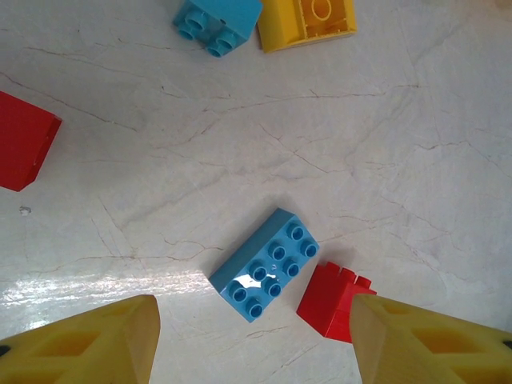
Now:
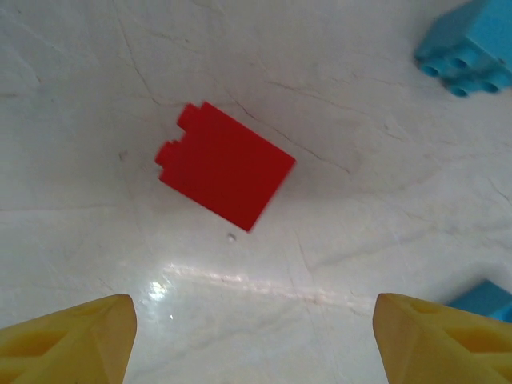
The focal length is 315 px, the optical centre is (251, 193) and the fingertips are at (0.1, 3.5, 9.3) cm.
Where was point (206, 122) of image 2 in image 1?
out of view
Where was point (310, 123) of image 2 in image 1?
[86, 87]
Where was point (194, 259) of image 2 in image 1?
out of view
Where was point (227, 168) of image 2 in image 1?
out of view
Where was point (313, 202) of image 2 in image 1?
[108, 163]
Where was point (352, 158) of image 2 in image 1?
[136, 118]
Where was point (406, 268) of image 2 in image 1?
[210, 210]
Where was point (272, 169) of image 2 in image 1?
[28, 126]
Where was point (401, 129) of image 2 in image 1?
[176, 88]
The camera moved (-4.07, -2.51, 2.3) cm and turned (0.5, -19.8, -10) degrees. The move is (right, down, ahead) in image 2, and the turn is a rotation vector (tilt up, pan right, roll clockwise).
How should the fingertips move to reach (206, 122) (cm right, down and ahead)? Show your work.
In image 1: out of view, so can't triangulate
Depth by eye: about 10.7 cm
Right of the camera = (x - centre x) * depth / focal length = (206 - 251) * 10.7 / 315 = -1.5 cm
Down from the camera = (y - centre y) * depth / focal length = (122 - 193) * 10.7 / 315 = -2.4 cm
From the fingertips = (right, down, depth) - fingertips = (-1.5, -2.4, 10.7) - (0.1, 3.5, 9.3) = (-1.6, -5.9, 1.4) cm
Between the fingers? no
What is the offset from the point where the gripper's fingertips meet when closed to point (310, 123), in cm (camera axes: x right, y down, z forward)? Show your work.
In image 1: (86, 87)
Lens distortion: small
Corrected for the turn = (86, 87) rotated by (-0.5, 19.8, 10) degrees = (225, 85)
Shift in x = 225 - 310 = -85 px
Pixels from centre = 225 - 251 = -26 px
Depth = (focal length * move right - pixels from centre * move ahead) / shift = (315 * (-4.07) - (-26) * 2.3) / (-85) = (-1282.05 - (-59.8)) / (-85) = -1222.25 / (-85) = 14.4 cm
Right of the camera = (x - centre x) * depth / focal length = (310 - 251) * 14.4 / 315 = 2.7 cm
Down from the camera = (y - centre y) * depth / focal length = (123 - 193) * 14.4 / 315 = -3.2 cm
From the fingertips = (right, down, depth) - fingertips = (2.7, -3.2, 14.4) - (0.1, 3.5, 9.3) = (2.6, -6.7, 5.1) cm
Between the fingers? no
